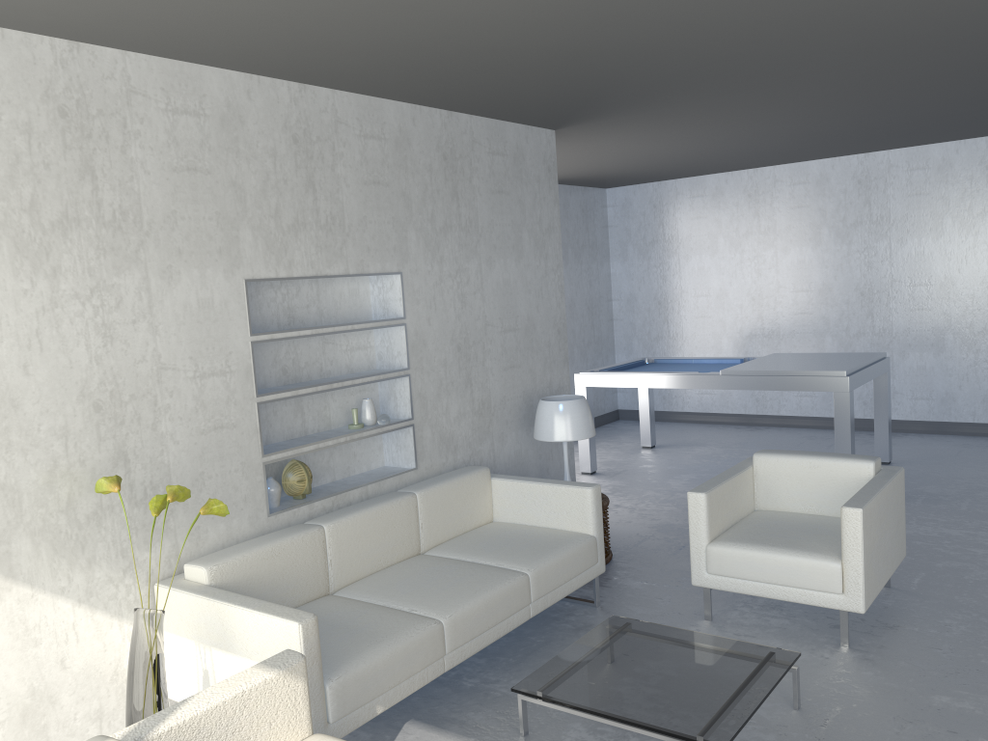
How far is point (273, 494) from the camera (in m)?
3.67
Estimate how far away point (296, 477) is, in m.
3.77
